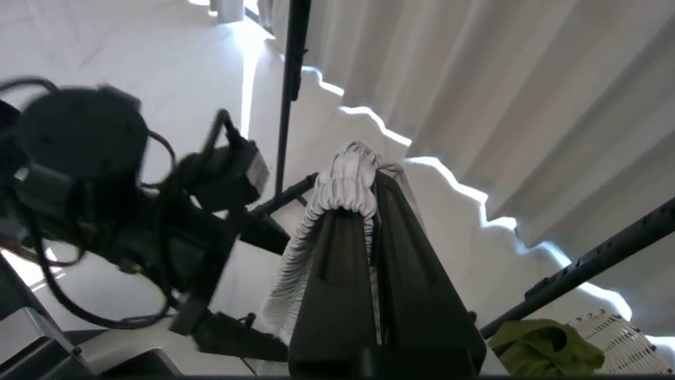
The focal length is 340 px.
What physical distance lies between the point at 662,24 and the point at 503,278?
0.861m

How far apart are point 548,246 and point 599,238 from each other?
0.607 ft

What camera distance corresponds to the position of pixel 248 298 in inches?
40.10

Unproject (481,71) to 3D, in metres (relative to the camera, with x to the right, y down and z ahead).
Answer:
(0.534, -0.429, 1.225)

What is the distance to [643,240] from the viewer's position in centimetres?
47.2

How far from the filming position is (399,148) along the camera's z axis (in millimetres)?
1582

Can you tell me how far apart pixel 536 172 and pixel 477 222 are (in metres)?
0.303

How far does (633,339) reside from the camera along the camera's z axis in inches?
26.79

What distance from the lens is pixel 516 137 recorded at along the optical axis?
1246 mm

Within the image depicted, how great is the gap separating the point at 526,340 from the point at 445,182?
3.263ft

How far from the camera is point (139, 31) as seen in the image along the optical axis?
5.829ft

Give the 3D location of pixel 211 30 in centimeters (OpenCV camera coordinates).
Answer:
(-67.7, -89.0, 189.1)

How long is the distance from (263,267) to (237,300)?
12.8cm

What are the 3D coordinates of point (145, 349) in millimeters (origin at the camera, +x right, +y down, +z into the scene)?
(-362, 307, 652)

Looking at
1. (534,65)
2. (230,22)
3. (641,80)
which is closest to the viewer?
(641,80)

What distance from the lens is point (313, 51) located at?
1.761 m

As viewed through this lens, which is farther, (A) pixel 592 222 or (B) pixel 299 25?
(A) pixel 592 222

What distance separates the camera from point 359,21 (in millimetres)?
1492

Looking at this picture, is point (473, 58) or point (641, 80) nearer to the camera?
point (641, 80)

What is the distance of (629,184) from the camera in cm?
103.7

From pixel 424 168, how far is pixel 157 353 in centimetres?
121.7

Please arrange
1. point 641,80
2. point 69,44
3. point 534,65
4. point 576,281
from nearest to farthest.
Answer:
point 576,281 → point 641,80 → point 534,65 → point 69,44

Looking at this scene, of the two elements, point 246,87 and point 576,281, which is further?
point 246,87
